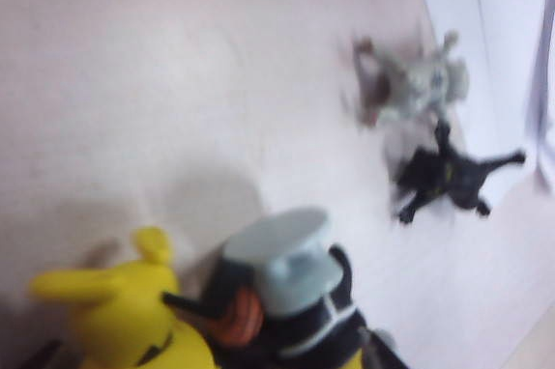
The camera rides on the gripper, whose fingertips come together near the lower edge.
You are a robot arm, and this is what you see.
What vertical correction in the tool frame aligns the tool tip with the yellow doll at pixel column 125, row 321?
0.6 in up.
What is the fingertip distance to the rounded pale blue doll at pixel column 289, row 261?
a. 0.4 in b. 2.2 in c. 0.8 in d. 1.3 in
d
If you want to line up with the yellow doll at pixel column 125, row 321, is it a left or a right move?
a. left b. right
a
